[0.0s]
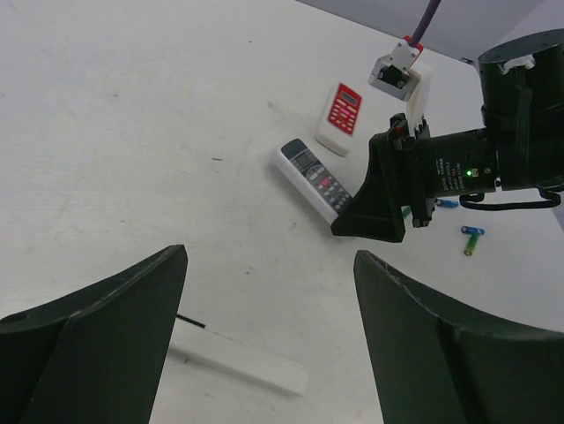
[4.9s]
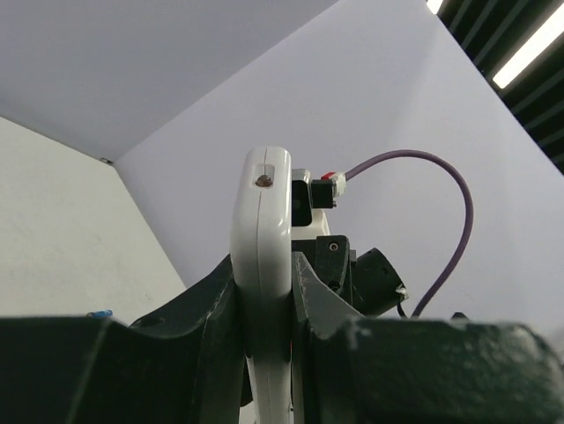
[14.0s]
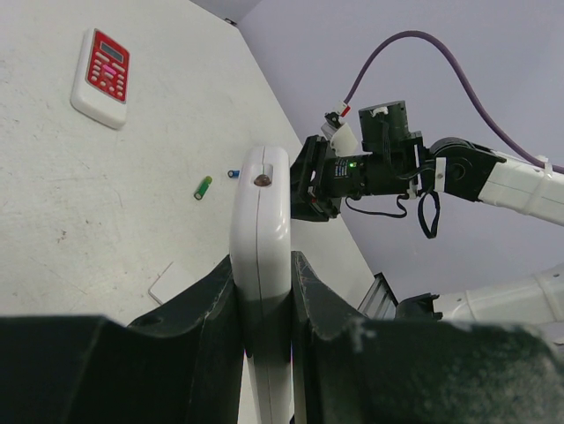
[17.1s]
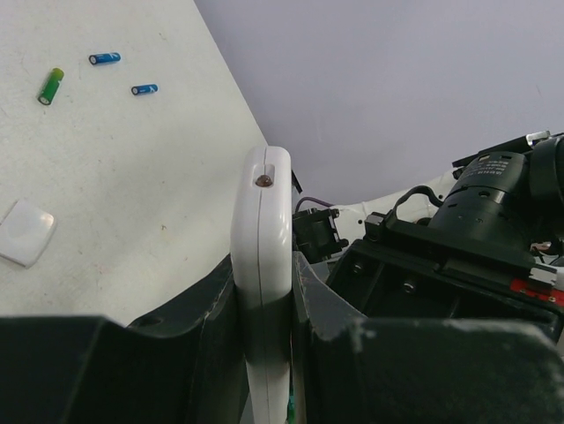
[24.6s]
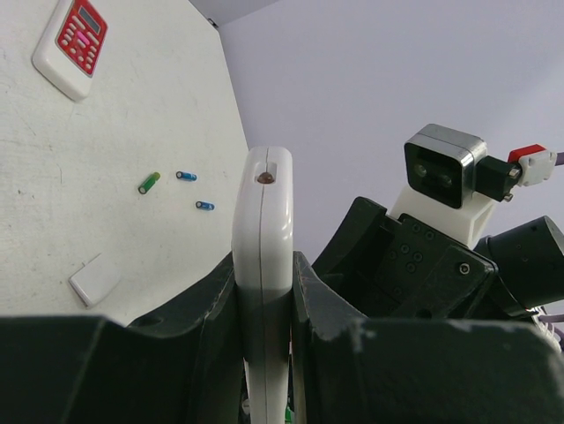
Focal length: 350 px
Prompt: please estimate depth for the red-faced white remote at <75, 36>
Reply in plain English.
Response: From where the picture was taken, the red-faced white remote at <75, 36> is about 35.0 centimeters away.

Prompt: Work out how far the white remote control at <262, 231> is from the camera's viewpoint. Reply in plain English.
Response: From the look of it, the white remote control at <262, 231> is 9.1 centimeters from the camera.

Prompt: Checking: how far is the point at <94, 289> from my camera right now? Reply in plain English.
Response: The distance between the lens and the point at <94, 289> is 31.4 centimeters.

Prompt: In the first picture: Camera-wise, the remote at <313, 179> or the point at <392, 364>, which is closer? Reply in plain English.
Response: Of the remote at <313, 179> and the point at <392, 364>, the camera is closer to the point at <392, 364>.

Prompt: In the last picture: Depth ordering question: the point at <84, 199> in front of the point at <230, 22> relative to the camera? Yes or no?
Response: Yes.

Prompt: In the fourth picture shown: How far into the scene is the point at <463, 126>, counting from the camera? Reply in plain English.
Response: The estimated depth of the point at <463, 126> from the camera is 71.9 centimeters.

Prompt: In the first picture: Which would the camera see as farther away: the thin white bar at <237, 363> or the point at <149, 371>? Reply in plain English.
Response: Looking at the thin white bar at <237, 363> and the point at <149, 371>, the one further back is the thin white bar at <237, 363>.

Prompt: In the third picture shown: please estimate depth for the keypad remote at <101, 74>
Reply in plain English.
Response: The keypad remote at <101, 74> appears at a camera distance of 37.0 centimeters.

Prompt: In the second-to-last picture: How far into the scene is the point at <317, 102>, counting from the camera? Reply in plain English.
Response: The point at <317, 102> has a depth from the camera of 74.8 centimeters.

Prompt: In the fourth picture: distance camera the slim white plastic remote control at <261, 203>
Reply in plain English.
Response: The distance between the lens and the slim white plastic remote control at <261, 203> is 9.6 centimeters.

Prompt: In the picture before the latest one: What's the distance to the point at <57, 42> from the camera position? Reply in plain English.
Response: In camera coordinates, the point at <57, 42> has a depth of 35.7 centimeters.

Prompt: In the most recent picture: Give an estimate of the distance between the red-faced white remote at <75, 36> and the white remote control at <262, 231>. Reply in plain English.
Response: The real-world distance between the red-faced white remote at <75, 36> and the white remote control at <262, 231> is approximately 38.0 centimeters.

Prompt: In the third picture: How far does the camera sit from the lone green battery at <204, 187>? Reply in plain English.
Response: The z-distance from the camera to the lone green battery at <204, 187> is 43.7 centimeters.

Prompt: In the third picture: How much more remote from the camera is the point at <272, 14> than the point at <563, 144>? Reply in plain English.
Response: From the camera, the point at <272, 14> is more distant than the point at <563, 144> by 20.5 centimeters.

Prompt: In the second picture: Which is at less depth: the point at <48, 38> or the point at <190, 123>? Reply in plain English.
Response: Comparing the point at <48, 38> and the point at <190, 123>, the smaller distance from the camera belongs to the point at <48, 38>.

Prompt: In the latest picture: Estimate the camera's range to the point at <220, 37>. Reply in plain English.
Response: The point at <220, 37> has a depth from the camera of 86.5 centimeters.

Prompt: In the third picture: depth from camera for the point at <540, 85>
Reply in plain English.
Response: From where the picture was taken, the point at <540, 85> is about 64.7 centimeters away.

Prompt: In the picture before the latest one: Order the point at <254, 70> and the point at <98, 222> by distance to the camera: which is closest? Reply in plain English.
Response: Between the point at <254, 70> and the point at <98, 222>, the one that comes first in depth is the point at <98, 222>.

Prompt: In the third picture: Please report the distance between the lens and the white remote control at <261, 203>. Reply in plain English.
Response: Seen from the camera, the white remote control at <261, 203> lies at a depth of 9.7 centimeters.

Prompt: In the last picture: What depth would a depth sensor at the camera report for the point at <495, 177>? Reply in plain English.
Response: The depth of the point at <495, 177> is 19.2 centimeters.

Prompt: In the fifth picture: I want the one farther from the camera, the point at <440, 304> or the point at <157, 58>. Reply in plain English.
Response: Between the point at <440, 304> and the point at <157, 58>, the one lying at greater depth is the point at <157, 58>.

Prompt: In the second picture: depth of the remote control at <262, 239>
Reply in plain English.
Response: The estimated depth of the remote control at <262, 239> from the camera is 8.8 centimeters.

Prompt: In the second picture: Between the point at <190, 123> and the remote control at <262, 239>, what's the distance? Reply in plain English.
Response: In the real scene, the point at <190, 123> and the remote control at <262, 239> are separated by 91.1 centimeters, point to point.

